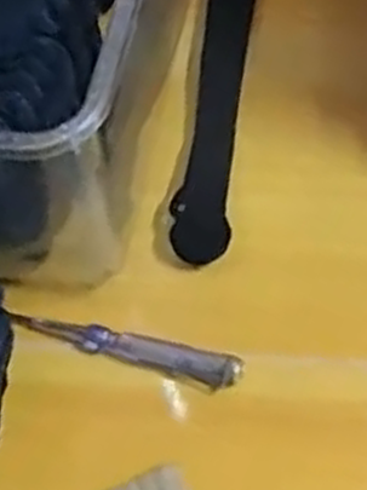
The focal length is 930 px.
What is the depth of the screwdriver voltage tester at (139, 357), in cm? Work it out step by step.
Edges: (12, 324), (240, 376)
Real span: about 10.8 cm
Span in pixels = sqrt((240 - 12)^2 + (376 - 324)^2) = 234 px
Depth = focal length * real span / span in pixels = 930 * 10.8 / 234 = 42.9 cm
